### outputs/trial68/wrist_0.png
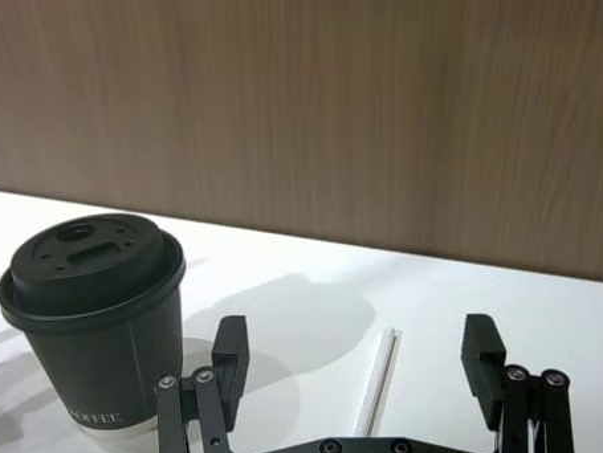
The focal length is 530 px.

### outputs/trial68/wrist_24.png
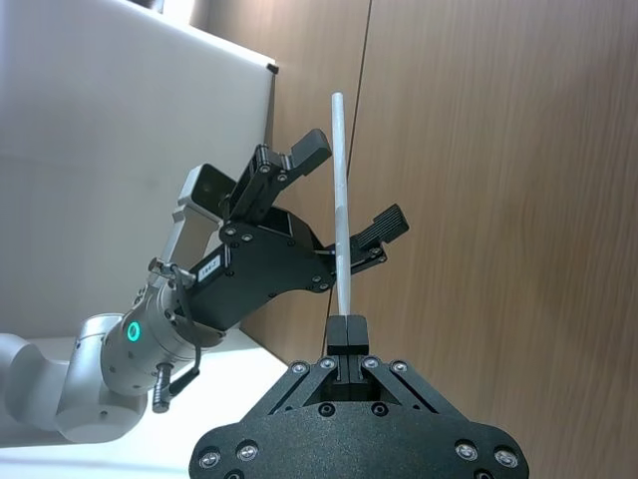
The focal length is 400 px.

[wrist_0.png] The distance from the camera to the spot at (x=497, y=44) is thirty-five centimetres.
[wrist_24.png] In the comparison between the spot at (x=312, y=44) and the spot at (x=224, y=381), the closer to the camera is the spot at (x=224, y=381).
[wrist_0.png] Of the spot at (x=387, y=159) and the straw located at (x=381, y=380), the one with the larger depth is the spot at (x=387, y=159).
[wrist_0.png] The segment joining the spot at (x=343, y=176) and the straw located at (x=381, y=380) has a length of nineteen centimetres.
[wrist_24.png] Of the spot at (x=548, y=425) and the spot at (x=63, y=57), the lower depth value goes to the spot at (x=548, y=425).
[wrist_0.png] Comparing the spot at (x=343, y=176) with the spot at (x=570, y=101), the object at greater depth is the spot at (x=343, y=176).
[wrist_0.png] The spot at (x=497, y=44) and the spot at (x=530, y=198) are twelve centimetres apart.
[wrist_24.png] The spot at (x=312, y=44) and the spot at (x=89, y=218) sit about sixty-two centimetres from each other.
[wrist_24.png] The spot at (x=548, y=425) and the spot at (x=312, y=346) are forty-six centimetres apart.
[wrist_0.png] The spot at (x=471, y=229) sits forty-three centimetres from the camera.
